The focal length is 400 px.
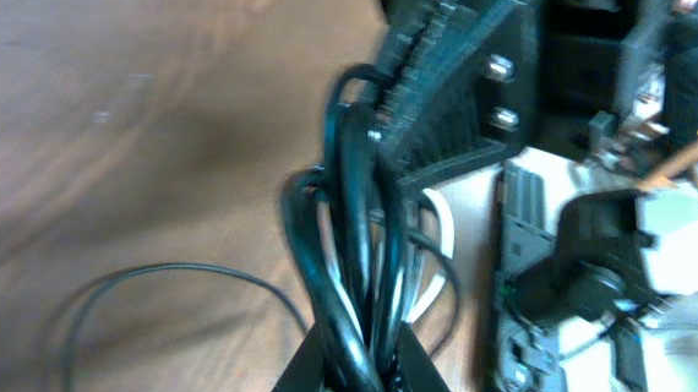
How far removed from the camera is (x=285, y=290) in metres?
0.35

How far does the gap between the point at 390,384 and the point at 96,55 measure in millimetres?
488

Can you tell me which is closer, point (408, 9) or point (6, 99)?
point (408, 9)

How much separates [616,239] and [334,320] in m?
0.28

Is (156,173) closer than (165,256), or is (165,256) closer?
(165,256)

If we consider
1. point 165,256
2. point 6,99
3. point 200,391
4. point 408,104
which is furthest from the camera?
point 6,99

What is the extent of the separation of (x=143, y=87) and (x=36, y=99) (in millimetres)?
92

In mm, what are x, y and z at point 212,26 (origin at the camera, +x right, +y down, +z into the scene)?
(-174, -216, 519)

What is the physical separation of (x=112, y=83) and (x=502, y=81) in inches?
16.48

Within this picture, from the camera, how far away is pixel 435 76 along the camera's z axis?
12.3 centimetres

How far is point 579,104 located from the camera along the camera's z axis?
0.452 feet

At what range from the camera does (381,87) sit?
13.4cm

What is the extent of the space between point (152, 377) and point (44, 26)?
38.6cm

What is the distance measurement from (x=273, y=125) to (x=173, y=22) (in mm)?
191

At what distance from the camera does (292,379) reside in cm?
6.7

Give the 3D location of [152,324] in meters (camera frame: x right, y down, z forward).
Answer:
(-0.150, 0.098, 0.306)

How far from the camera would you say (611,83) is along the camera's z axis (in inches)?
5.02

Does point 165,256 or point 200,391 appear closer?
point 200,391

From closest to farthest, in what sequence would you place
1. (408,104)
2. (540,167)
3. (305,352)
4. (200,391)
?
(305,352) < (408,104) < (200,391) < (540,167)

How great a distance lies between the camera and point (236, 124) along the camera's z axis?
0.44 meters

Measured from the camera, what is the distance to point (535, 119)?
0.484 feet

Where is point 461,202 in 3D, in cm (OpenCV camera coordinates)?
(13.8, 0.8, 48.1)

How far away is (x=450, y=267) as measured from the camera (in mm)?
421
